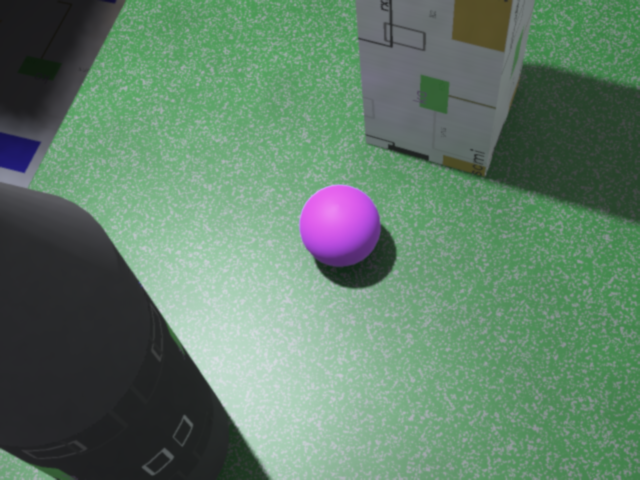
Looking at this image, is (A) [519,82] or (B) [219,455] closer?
(B) [219,455]

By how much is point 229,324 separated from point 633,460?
21.1cm

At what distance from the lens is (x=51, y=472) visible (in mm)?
321

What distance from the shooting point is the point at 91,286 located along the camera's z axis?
25.4 centimetres

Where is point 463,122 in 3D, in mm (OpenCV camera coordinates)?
(74, -61, 445)

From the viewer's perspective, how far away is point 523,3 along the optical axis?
1.303 feet

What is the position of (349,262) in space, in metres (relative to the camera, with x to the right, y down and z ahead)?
(0.015, 0.012, 0.445)

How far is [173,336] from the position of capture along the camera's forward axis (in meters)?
0.339

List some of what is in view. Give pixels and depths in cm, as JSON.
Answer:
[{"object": "ball", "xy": [339, 225], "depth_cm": 43.2}]

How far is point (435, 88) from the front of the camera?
1.407ft

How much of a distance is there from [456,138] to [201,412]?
0.654 ft

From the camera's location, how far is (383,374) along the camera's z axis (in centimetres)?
43.7

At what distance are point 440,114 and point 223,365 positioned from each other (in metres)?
0.172

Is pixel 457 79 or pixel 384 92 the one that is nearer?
pixel 457 79

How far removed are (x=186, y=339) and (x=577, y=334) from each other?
7.96 inches

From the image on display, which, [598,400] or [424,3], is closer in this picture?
[424,3]

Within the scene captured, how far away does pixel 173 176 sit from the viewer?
1.646ft

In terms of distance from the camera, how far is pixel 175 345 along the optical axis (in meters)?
0.336
